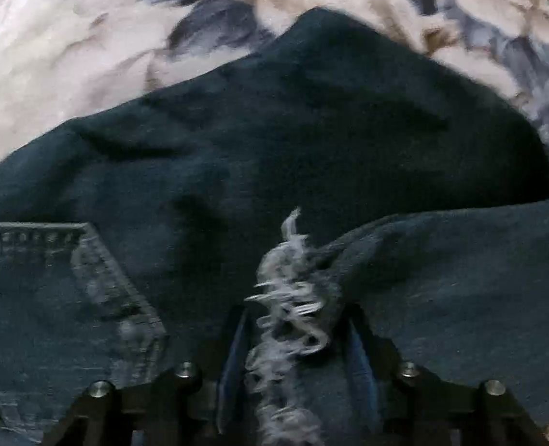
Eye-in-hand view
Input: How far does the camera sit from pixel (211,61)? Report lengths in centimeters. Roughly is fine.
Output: 14 cm.
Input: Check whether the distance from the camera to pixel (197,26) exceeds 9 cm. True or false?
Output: True.
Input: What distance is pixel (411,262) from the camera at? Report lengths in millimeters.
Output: 108 mm.
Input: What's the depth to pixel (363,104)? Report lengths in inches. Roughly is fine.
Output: 5 in.
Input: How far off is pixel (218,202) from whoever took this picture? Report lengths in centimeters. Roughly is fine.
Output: 12 cm.
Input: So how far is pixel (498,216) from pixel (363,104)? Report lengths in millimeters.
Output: 81 mm.
